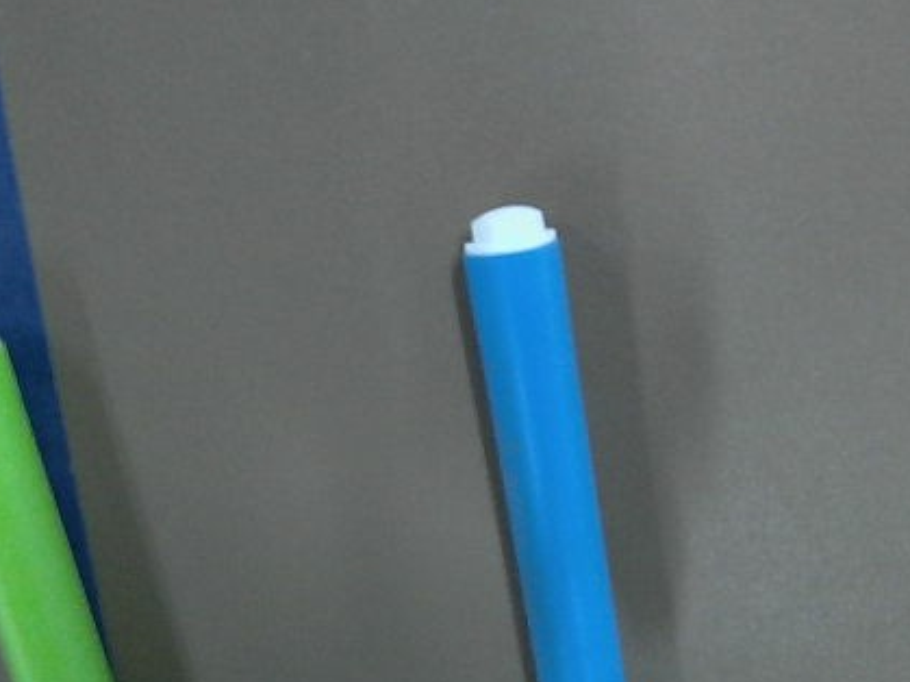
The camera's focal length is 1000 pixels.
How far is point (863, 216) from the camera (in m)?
0.174
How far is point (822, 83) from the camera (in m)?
0.169
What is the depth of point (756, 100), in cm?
16.9
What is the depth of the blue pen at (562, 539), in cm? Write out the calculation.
True span ≈ 1.5 cm
Edge pixels: (515, 547), (601, 533)
Span in the image = sqrt((601 - 515)^2 + (547 - 533)^2) = 87 px
Distance = focal length * true span / span in the image = 1000 * 1.5 / 87 = 17.2 cm
